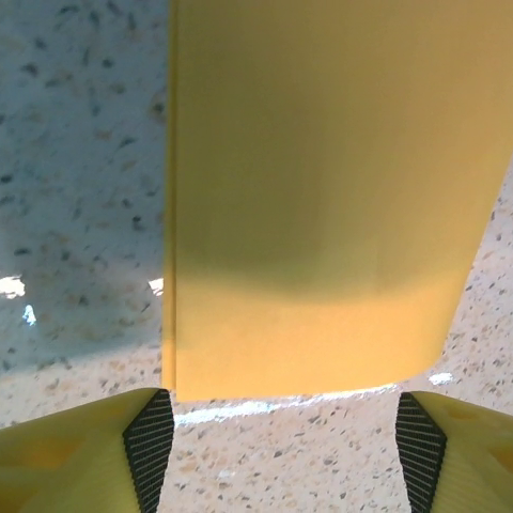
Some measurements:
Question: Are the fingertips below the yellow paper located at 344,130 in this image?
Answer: Yes.

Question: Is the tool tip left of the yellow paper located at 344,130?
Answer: Yes.

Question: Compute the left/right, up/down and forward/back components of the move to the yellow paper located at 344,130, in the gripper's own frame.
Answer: 1.4 cm to the right, 5.4 cm up, 3.6 cm forward.

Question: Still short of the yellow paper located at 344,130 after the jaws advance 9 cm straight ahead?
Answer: No.

